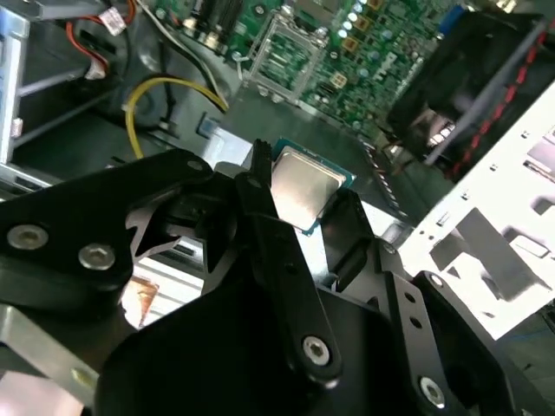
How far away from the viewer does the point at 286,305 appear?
0.071m

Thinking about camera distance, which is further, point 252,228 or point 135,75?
point 135,75

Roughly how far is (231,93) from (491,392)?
12.23 inches

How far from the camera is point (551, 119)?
176 millimetres

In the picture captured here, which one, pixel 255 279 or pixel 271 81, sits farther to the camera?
pixel 271 81

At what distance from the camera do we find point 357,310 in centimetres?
8.9

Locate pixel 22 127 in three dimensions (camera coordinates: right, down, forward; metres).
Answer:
(-0.164, -0.050, 0.218)

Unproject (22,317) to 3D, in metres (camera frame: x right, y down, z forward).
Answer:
(-0.046, 0.020, 0.061)

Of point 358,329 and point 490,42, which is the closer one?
point 358,329

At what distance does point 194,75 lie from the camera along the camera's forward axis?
32.8 cm

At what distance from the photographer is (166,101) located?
34.2cm

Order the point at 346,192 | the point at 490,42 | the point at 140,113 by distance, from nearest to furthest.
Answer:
the point at 346,192, the point at 490,42, the point at 140,113

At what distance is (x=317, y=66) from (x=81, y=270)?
29.5 centimetres

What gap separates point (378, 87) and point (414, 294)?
0.268 meters

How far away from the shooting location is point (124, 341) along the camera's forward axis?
0.061 meters

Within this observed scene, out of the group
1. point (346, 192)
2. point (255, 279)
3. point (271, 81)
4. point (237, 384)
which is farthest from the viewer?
point (271, 81)

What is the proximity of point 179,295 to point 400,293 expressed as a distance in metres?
0.439

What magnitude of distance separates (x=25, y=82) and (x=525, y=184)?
0.467 meters

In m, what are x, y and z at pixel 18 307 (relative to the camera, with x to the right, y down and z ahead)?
(-0.047, 0.019, 0.062)

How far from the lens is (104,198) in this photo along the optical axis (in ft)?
0.266

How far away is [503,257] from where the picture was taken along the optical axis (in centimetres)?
31.6

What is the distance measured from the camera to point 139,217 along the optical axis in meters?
0.089

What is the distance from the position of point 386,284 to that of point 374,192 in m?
0.159
